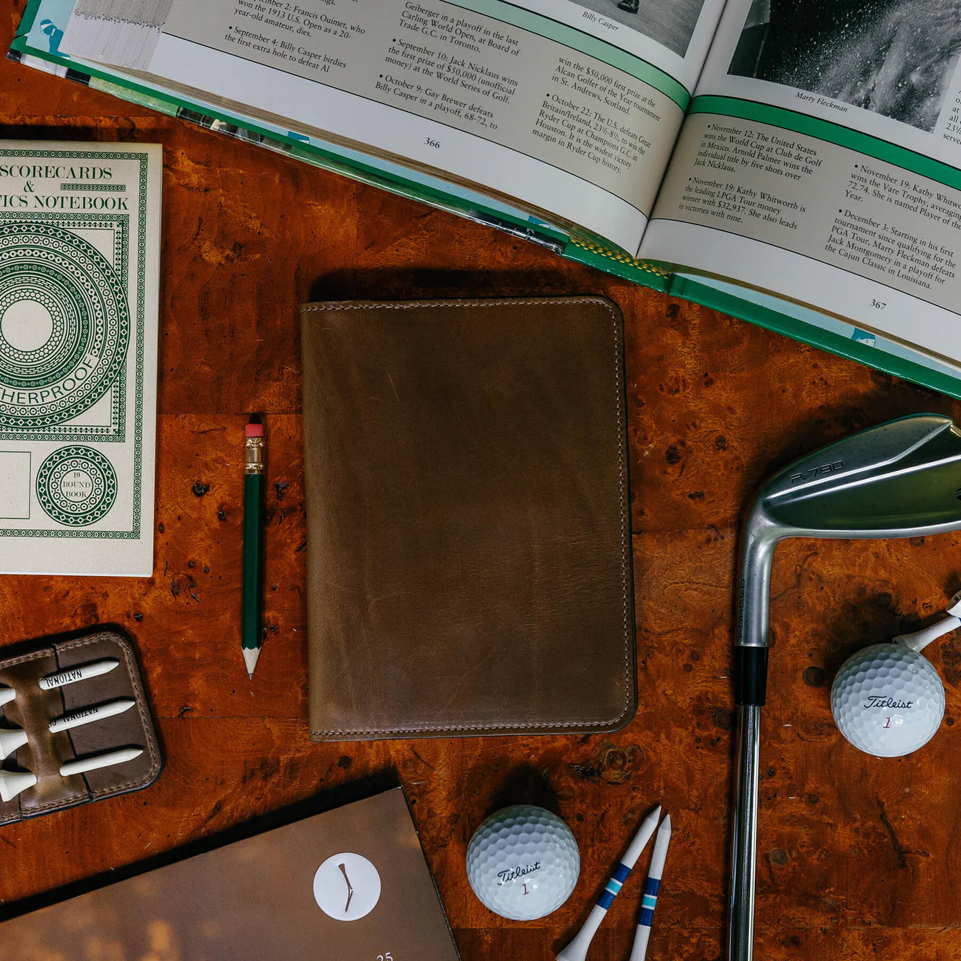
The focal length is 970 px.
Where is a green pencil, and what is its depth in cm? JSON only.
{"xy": [252, 549], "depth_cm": 36.9}
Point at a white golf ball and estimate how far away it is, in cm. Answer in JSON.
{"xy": [523, 862], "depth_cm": 35.1}
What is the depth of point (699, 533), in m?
0.37
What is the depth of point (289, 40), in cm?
33.3
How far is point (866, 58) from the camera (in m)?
0.33
